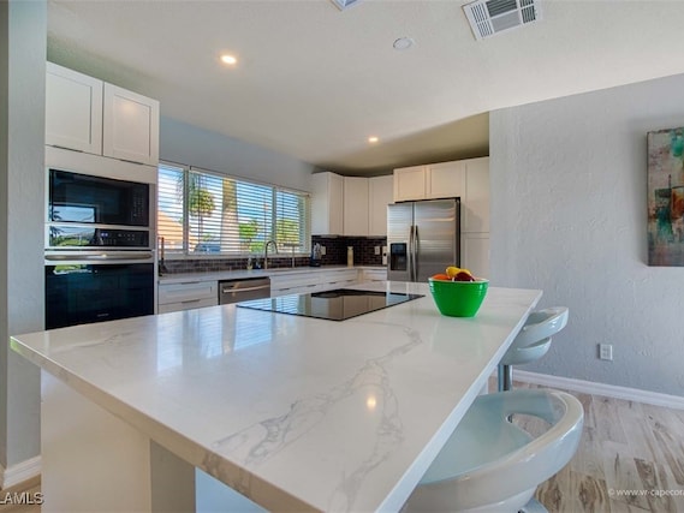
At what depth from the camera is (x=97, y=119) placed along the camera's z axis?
215cm

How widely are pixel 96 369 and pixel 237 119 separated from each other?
297 centimetres

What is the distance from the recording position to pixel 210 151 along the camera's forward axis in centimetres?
362

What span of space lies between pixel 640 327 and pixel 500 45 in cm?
221

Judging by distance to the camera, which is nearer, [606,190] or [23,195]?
[23,195]

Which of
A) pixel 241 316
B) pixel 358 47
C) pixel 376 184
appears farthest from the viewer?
pixel 376 184

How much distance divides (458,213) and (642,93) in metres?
1.72

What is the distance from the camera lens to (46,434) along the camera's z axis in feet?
3.24

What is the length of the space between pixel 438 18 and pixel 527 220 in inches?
70.7

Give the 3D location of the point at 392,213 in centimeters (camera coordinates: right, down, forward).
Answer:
(60, -51, 415)

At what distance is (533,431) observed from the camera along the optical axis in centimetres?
208

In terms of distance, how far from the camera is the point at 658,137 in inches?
94.9

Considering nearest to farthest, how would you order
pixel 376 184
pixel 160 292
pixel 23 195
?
1. pixel 23 195
2. pixel 160 292
3. pixel 376 184

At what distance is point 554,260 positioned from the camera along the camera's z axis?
9.22ft

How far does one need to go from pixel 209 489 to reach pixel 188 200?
3.22 m

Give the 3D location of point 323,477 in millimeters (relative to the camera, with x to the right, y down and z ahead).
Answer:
(-19, 233, 368)

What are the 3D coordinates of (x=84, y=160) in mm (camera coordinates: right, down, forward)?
(-1519, -567, 2076)

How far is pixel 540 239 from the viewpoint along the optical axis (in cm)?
286

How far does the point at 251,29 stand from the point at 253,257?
8.52 feet

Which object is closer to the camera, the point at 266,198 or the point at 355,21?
the point at 355,21

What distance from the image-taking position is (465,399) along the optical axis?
57 cm

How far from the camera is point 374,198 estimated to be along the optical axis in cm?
499

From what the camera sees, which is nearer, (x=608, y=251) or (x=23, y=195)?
(x=23, y=195)
